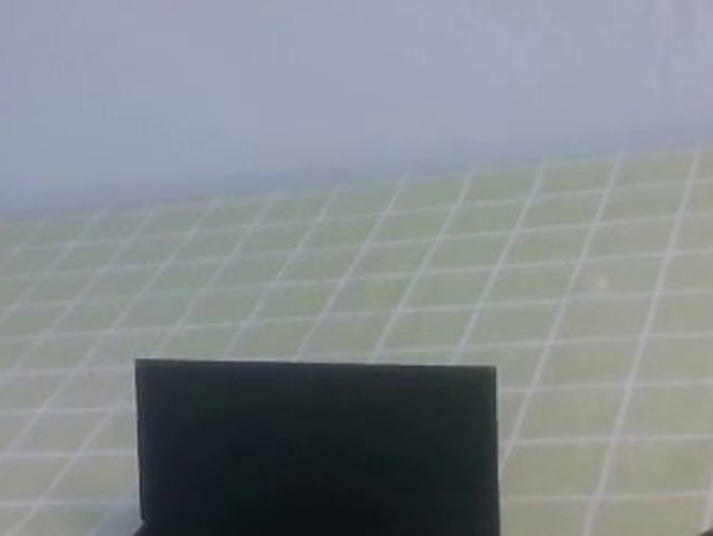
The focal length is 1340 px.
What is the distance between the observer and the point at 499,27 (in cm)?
80.8

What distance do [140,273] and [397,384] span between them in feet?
1.381

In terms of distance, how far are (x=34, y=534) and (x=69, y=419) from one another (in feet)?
0.324

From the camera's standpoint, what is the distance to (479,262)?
76.1 centimetres

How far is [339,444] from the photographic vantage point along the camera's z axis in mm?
502

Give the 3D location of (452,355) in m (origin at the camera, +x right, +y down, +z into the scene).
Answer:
(0.049, 0.045, 0.683)

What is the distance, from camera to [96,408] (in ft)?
2.445

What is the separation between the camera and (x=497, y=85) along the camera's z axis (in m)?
0.831

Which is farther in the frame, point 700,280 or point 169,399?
point 700,280

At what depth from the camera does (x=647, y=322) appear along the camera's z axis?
0.657 m

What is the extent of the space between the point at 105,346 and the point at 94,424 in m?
0.084

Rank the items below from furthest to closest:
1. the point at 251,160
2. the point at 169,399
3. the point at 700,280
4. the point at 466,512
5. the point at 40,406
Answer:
the point at 251,160 → the point at 40,406 → the point at 700,280 → the point at 169,399 → the point at 466,512

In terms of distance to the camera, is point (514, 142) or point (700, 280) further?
point (514, 142)

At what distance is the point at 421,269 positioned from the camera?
2.539 feet

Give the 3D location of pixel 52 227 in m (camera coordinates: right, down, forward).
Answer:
(-0.219, -0.029, 0.992)

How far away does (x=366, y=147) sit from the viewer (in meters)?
0.888

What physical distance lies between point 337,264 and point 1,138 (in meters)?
0.307

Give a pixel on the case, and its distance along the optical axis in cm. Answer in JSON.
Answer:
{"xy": [315, 528], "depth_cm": 50.9}
